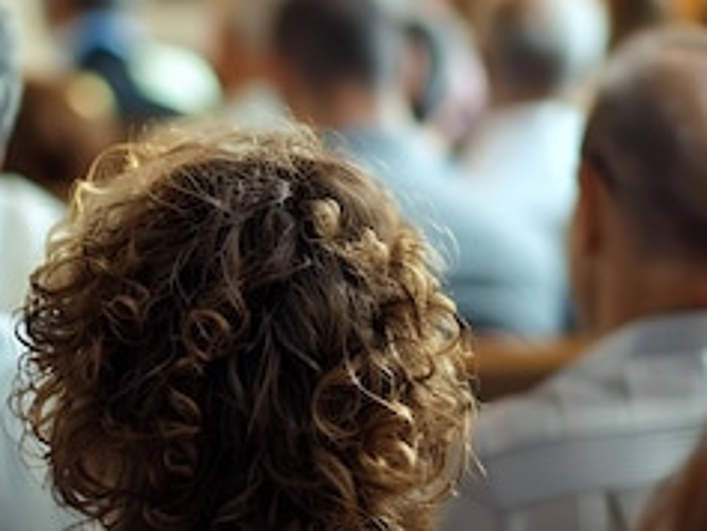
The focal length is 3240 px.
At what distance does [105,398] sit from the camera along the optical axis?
1.95m

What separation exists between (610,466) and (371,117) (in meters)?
3.17

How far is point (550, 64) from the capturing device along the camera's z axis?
24.2ft

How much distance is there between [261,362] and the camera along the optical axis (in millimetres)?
1938

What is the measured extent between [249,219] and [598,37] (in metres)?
8.18

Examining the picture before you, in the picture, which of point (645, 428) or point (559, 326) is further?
point (559, 326)

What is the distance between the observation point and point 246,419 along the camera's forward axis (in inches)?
76.0

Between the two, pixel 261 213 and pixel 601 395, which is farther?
pixel 601 395

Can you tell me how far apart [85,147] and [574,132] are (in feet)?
6.84

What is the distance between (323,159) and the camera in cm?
204

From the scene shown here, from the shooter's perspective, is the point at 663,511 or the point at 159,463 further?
the point at 159,463

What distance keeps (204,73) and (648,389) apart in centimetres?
950

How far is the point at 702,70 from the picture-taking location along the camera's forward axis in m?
3.46

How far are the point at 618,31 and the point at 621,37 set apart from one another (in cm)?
12

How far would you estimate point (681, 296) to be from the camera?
11.1 ft

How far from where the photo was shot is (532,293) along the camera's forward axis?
234 inches

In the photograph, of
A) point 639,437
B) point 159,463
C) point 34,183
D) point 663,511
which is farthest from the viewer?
point 34,183

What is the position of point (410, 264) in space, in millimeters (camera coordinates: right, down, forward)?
(35, -1, 2009)

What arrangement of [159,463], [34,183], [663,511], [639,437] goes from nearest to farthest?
[663,511] < [159,463] < [639,437] < [34,183]

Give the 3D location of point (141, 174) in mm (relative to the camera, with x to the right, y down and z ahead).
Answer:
(-131, -56, 2005)

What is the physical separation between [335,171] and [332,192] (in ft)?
0.10

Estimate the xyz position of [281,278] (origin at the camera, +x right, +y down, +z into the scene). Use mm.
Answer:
(-43, 8, 1951)

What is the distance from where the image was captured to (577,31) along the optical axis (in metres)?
8.43
